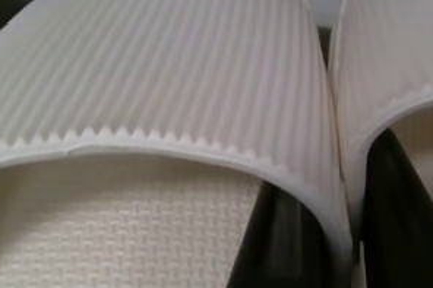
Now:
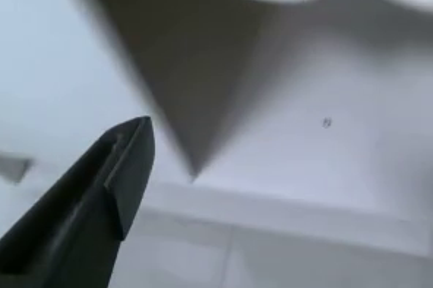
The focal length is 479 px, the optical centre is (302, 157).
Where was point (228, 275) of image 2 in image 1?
out of view
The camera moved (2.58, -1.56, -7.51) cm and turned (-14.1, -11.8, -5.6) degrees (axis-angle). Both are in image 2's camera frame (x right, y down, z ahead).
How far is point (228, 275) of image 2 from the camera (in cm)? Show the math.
In image 1: out of view, so can't triangulate
Depth ≈ 62.4 cm
